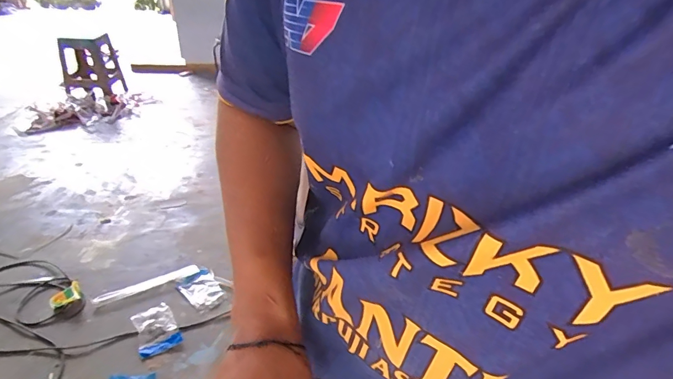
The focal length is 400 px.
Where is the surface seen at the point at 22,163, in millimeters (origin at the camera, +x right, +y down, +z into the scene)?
(-1817, -152, 2290)

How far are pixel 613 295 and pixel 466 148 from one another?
83 mm

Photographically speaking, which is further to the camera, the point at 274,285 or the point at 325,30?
the point at 274,285

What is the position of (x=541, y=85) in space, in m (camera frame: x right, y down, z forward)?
(0.079, -0.040, 0.155)

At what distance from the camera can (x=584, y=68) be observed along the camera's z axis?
0.463 feet

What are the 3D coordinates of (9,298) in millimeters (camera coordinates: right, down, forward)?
(-1189, 396, 1434)

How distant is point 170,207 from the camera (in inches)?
77.53

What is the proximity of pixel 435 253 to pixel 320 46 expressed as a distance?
4.75 inches

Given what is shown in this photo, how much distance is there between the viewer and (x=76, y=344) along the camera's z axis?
1313 millimetres

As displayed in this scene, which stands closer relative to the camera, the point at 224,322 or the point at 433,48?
the point at 433,48

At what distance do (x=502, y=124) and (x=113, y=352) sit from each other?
1483mm

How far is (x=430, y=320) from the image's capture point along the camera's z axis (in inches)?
8.78

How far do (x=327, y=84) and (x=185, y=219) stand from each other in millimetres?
1850

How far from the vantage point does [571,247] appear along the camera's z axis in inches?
6.33

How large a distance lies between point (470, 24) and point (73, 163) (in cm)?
262.9

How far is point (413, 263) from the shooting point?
203 mm

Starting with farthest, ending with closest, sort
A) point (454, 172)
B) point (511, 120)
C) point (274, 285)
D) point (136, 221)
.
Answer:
point (136, 221) > point (274, 285) > point (454, 172) > point (511, 120)

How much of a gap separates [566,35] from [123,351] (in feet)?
4.967

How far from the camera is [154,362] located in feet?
4.163

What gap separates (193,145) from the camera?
8.762ft

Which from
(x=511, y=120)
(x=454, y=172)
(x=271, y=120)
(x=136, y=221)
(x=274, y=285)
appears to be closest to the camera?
(x=511, y=120)

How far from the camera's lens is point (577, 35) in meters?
0.142

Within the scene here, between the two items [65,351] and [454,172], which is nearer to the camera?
[454,172]
